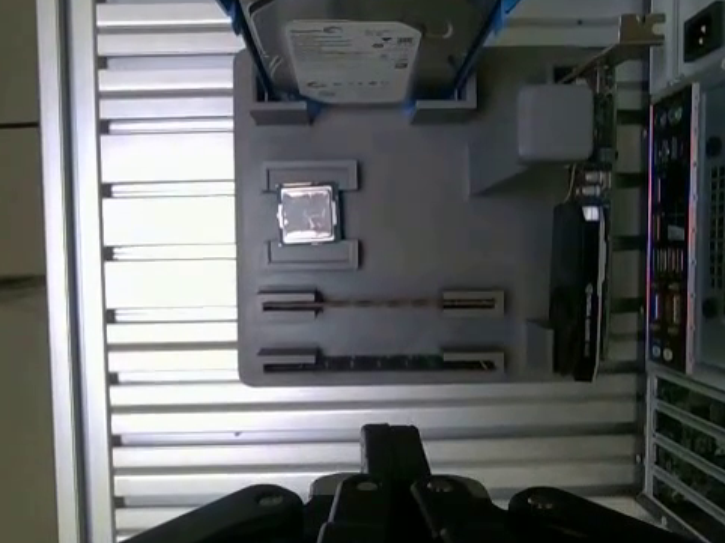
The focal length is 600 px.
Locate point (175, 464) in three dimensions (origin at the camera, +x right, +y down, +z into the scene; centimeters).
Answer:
(-11.9, 12.3, 37.2)

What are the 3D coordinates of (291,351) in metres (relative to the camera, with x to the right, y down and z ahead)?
(-0.044, 0.049, 0.361)

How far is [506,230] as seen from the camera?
366 millimetres

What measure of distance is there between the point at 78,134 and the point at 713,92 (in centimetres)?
35.9

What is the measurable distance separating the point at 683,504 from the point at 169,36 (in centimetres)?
40.8

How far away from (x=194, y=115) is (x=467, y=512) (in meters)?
0.32

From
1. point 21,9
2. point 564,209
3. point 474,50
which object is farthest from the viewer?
point 21,9

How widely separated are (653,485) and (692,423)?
2.55 inches

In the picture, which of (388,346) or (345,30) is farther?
(388,346)

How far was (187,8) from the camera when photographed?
36.4 cm

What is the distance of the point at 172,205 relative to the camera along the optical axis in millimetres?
367

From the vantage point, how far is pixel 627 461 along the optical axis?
38.1cm

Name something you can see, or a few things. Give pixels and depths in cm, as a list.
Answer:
- small square processor (306, 212): 35.1 cm
- grey holder (378, 236): 36.4 cm
- hard drive (363, 41): 26.1 cm
- expansion card (576, 292): 30.4 cm
- ram (378, 360): 36.5 cm

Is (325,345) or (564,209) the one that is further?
(325,345)

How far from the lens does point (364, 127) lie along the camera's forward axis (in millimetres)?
361

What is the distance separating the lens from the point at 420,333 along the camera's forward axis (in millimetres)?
366

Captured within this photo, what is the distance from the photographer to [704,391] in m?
0.31

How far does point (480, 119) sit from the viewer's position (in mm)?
365
